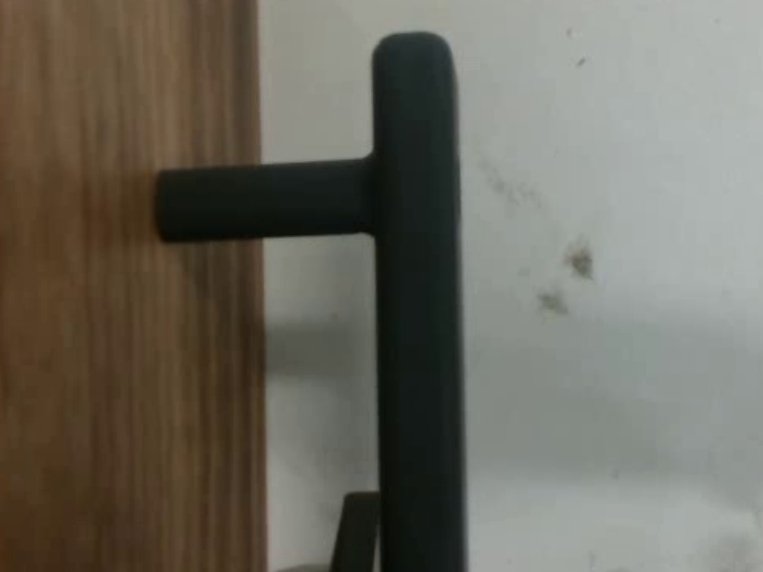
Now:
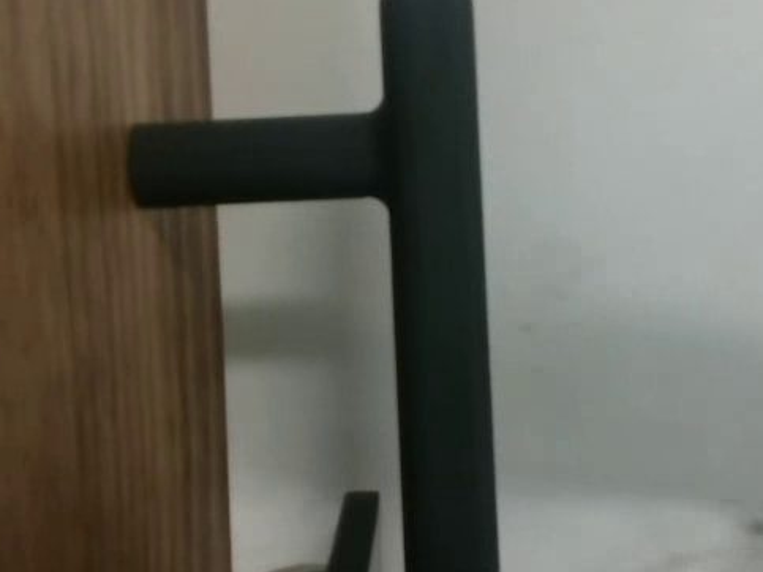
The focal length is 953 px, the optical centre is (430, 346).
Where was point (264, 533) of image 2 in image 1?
[702, 530]
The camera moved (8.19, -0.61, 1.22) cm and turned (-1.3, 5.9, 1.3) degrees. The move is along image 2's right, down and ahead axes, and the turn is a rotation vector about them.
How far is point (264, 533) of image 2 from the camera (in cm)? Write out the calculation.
Same point in image 1: (702, 530)
Lens distortion: small
Without the rotation = (702, 530) rotated by (1.3, -5.9, -1.3) degrees = (601, 499)
Parallax in x = 601 − 264 = 337 px
Pixels from centre = 601 − 430 = 171 px
Depth = (focal length × move right − pixels from centre × move ahead) / parallax = (953 × 8.19 − 171 × 1.22) / 337 = (7805.07 − 208.62) / 337 = 7596.45 / 337 = 22.5 cm
